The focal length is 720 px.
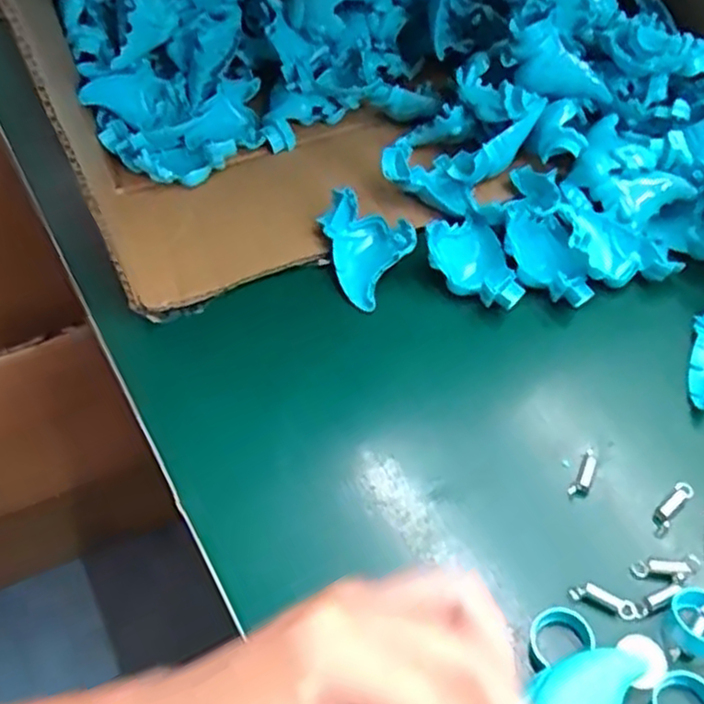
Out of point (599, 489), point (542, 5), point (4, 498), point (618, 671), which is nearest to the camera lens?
point (618, 671)

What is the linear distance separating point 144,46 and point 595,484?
1.401 feet

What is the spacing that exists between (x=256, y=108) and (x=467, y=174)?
196 millimetres

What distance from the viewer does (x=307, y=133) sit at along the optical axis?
1.769 feet

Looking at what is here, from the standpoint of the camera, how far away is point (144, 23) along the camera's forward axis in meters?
0.501

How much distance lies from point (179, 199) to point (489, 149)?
0.722 feet

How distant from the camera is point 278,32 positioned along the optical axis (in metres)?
0.517

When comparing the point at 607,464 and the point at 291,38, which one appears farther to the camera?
the point at 291,38

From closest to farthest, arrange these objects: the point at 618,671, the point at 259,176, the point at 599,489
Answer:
the point at 618,671
the point at 599,489
the point at 259,176

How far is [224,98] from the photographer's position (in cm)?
54.1

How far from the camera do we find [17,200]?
94.8cm

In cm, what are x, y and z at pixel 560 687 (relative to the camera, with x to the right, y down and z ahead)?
(8.1, 12.9, 28.0)

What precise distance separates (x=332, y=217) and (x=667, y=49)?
9.13 inches

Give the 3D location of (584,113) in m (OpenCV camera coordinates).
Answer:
(0.161, -0.165, 0.486)

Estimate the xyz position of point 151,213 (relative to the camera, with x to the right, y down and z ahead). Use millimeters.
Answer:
(-142, -99, 515)

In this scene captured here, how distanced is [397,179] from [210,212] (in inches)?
5.55

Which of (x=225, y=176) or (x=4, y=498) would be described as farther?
(x=4, y=498)

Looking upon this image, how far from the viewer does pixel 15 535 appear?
97.7 centimetres

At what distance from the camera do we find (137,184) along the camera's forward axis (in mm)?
516

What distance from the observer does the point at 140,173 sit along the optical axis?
50.9 cm

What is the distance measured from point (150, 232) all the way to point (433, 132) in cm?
20.9

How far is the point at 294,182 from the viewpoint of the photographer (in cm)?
53.3

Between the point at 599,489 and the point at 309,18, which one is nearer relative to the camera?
the point at 599,489
